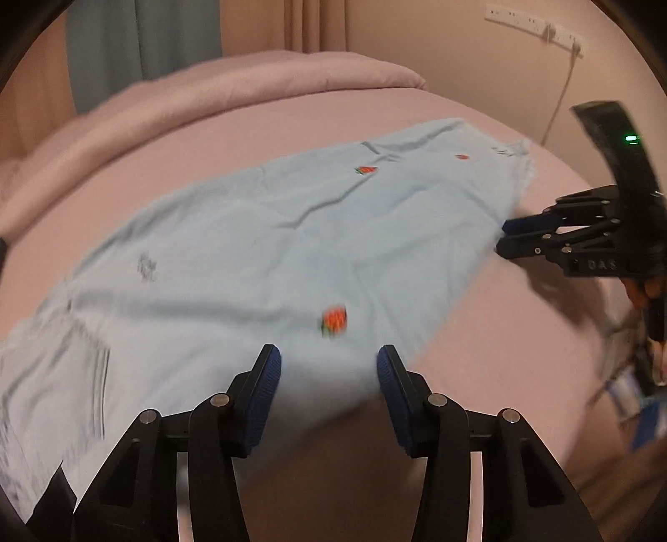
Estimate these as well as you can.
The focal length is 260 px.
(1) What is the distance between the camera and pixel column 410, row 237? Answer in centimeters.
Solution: 17.1 centimeters.
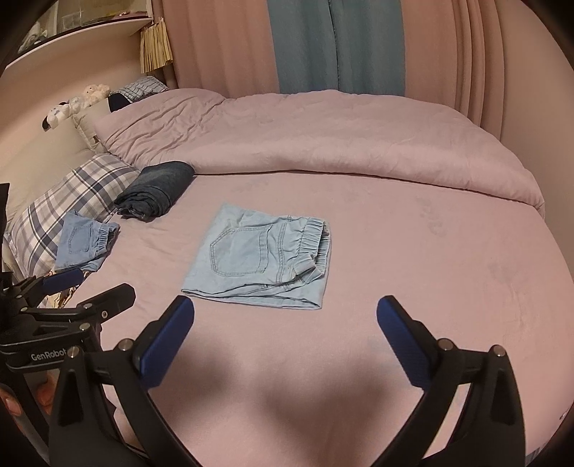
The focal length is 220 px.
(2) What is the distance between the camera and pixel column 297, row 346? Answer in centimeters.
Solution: 26.8 centimeters.
